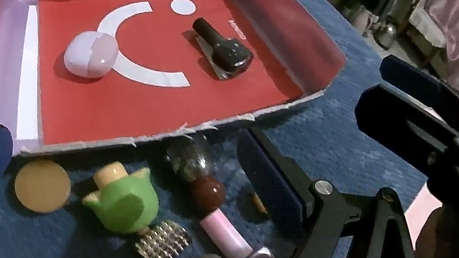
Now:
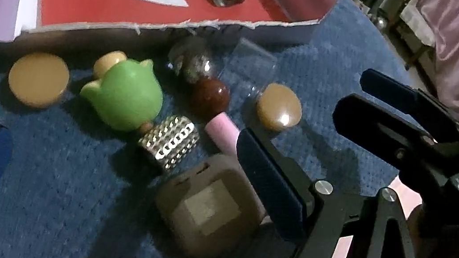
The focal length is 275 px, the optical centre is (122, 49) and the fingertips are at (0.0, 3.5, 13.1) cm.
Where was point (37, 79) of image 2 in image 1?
[42, 189]
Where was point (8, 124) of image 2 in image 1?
[18, 224]
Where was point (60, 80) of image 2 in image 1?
[62, 190]
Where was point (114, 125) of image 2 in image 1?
[114, 229]
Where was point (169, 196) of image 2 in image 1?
out of view
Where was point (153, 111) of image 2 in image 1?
[150, 217]
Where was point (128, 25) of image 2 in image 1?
[124, 141]
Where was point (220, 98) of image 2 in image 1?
[215, 196]
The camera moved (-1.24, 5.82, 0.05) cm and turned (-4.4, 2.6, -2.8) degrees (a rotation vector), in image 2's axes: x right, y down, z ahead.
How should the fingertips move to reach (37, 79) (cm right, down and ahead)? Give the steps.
Same point in image 1: (42, 189)
Lens distortion: too large to triangulate
Depth by eye ≈ 16.1 cm
Right of the camera ≈ -5.2 cm
Down from the camera ≈ 1.8 cm
Offset = (right, down, depth) - fingertips = (-5.2, 1.8, 16.1) - (0.0, 3.5, 13.1) = (-5.2, -1.7, 3.0) cm
Between the fingers? no
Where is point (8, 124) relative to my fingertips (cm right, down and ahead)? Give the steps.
Same point in image 1: (18, 224)
Lens distortion: too large to triangulate
Depth by eye ≈ 15.4 cm
Right of the camera ≈ -7.0 cm
Down from the camera ≈ 4.6 cm
Offset = (right, down, depth) - fingertips = (-7.0, 4.6, 15.4) - (0.0, 3.5, 13.1) = (-7.0, 1.1, 2.3) cm
Between the fingers? no
